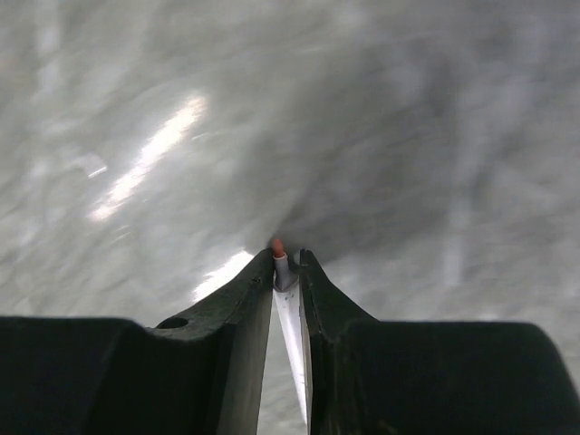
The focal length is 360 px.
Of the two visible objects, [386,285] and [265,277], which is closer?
[265,277]

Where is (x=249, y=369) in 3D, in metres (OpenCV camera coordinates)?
(-0.011, 0.036, 0.084)

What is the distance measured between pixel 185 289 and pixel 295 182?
2.81 inches

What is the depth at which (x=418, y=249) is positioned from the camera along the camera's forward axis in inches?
5.77

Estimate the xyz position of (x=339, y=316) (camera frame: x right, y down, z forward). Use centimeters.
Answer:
(0.9, 2.3, 8.0)

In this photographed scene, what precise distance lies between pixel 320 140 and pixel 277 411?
5.88 inches

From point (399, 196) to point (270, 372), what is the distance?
0.111 m

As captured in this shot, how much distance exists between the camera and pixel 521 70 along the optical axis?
0.117 meters

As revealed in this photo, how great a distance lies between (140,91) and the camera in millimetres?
124

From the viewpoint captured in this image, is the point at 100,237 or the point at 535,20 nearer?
the point at 535,20

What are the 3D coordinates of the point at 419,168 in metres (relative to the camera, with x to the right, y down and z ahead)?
(0.045, -0.018, 0.132)

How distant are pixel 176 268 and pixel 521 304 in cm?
15.3

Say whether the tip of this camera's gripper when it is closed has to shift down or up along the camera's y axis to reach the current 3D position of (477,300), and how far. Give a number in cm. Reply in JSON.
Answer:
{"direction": "down", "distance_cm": 1.9}

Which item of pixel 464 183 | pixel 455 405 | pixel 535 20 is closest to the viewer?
pixel 455 405

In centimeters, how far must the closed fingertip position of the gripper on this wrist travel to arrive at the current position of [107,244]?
7.6

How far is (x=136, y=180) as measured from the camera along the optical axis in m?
0.138

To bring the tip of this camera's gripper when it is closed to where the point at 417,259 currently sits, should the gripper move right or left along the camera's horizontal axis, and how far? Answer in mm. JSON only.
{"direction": "right", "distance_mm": 56}

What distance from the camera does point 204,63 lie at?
0.392 ft

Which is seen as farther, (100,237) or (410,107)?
(100,237)

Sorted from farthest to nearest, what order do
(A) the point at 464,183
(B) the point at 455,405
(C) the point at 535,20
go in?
(A) the point at 464,183, (C) the point at 535,20, (B) the point at 455,405

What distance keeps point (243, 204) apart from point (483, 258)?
0.101 m

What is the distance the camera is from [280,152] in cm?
13.1

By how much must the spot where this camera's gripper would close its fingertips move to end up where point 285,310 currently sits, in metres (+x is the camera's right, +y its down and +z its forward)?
(0.000, 0.024, 0.013)

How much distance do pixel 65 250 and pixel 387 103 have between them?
0.145 m

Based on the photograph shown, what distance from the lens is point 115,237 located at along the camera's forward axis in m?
0.150

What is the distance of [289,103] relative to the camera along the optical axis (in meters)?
0.124

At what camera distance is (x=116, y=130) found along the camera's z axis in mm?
130
